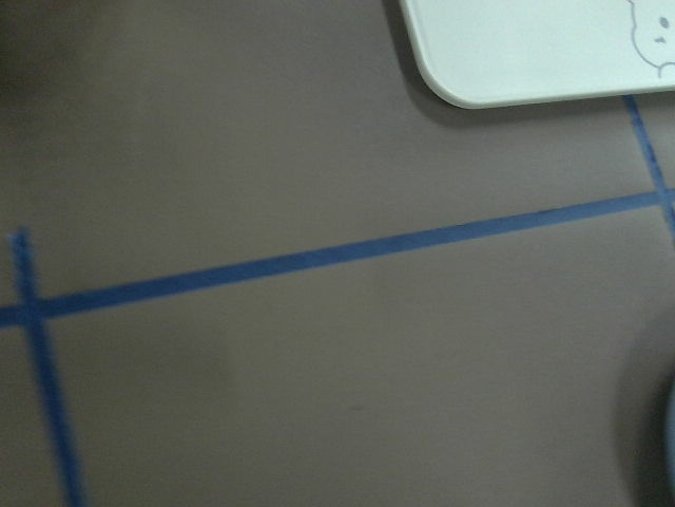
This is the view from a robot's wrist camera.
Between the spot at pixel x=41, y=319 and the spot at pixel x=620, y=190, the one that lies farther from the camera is the spot at pixel x=620, y=190.
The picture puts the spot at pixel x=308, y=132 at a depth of 10.9 in.
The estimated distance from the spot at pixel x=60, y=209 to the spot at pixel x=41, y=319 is 2.1 in.
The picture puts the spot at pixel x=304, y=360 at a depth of 10.0 in.
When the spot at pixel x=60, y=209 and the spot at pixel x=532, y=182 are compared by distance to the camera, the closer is the spot at pixel x=60, y=209.
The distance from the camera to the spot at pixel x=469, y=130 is 12.0 in.
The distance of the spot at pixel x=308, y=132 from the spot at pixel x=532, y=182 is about 5.7 in.
